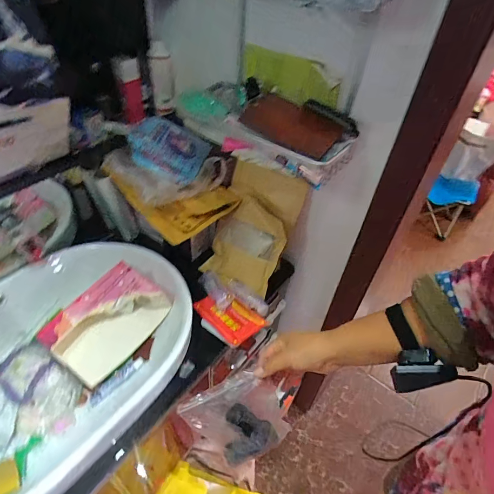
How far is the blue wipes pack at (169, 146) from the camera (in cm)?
77.4
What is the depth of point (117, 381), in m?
0.688
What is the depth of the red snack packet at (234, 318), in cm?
76.7
